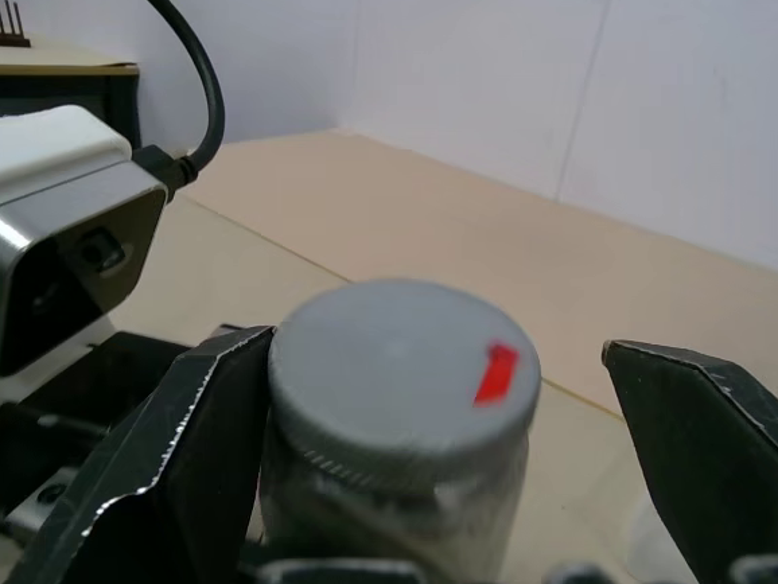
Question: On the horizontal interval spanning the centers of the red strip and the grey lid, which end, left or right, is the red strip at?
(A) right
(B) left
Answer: A

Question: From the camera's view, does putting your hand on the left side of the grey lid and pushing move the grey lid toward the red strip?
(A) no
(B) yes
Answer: B

